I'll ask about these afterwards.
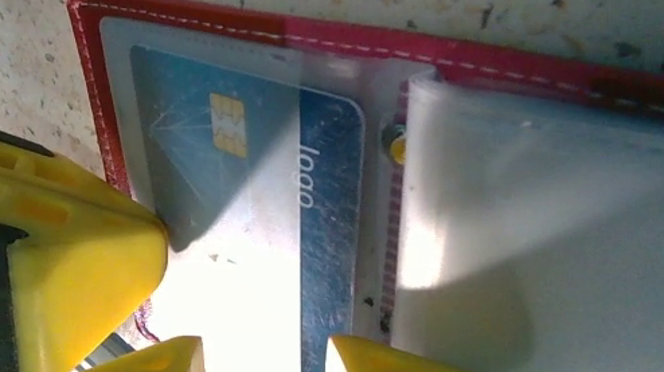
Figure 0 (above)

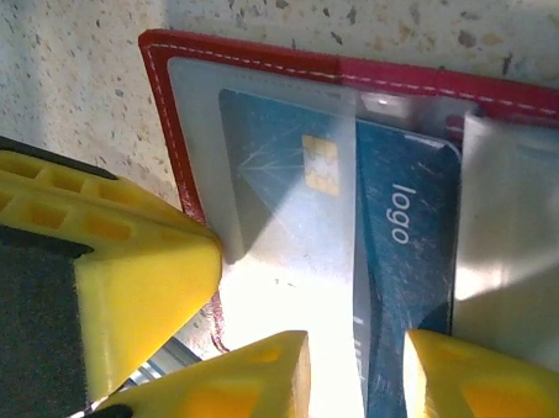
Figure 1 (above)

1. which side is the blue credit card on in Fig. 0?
Left
